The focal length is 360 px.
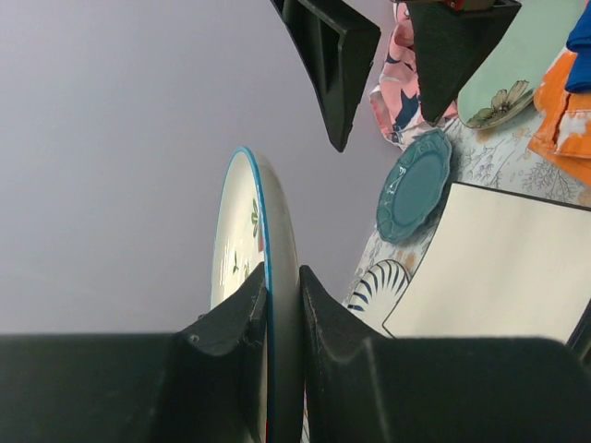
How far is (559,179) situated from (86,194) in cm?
73.8

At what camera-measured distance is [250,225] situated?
0.224 m

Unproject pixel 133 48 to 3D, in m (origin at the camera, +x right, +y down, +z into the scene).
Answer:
(-0.286, -0.326, 0.661)

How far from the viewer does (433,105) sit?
26.2 centimetres

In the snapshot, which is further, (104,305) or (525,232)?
(104,305)

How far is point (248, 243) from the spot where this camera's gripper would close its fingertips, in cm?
8.1

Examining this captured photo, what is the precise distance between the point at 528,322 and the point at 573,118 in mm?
185

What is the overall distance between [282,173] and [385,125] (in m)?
0.234

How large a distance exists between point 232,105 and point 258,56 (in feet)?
0.353

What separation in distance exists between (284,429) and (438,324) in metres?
0.357

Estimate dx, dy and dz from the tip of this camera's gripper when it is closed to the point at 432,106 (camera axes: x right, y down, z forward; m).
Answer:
(0.107, -0.104, 0.113)

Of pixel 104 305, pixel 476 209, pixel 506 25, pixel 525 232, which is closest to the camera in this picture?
pixel 506 25

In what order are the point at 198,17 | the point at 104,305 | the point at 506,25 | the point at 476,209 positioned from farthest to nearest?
the point at 104,305 > the point at 198,17 > the point at 476,209 > the point at 506,25

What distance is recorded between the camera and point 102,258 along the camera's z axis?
0.711 m

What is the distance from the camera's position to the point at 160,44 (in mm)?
669

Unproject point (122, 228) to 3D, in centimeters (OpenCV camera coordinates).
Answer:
(-32.6, 0.7, 70.9)

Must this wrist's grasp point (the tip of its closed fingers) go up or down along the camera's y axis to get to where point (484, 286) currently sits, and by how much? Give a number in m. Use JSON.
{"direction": "down", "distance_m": 0.044}

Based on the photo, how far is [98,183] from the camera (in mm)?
689

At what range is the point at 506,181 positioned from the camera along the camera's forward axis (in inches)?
17.25

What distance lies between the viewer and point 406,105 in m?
0.656

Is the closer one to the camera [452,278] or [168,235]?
[452,278]

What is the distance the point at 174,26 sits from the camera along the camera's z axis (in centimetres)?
66.9

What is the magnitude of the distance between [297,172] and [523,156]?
0.411 meters

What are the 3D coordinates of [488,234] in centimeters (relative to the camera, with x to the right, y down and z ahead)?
(21.0, 1.0, 37.6)

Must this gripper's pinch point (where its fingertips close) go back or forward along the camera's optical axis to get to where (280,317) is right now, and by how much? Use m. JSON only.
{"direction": "back", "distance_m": 0.045}

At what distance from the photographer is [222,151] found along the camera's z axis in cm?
71.8
